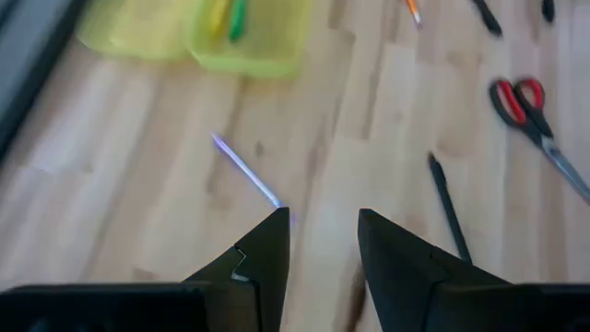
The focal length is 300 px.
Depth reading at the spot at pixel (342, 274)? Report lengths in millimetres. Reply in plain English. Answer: 328 mm.
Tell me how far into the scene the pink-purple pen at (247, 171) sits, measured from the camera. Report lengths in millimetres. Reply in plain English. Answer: Approximately 349 mm.
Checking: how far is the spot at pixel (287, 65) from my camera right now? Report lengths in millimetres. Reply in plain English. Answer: About 376 mm.
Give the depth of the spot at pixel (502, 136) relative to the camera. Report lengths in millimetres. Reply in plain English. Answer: I'd say 385 mm.
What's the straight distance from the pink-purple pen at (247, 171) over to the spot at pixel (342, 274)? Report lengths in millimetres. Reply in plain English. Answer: That's roughly 158 mm.
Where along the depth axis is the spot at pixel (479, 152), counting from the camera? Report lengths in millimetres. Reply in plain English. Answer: Somewhere near 377 mm.
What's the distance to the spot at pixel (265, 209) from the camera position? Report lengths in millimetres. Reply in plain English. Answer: The depth is 342 mm.
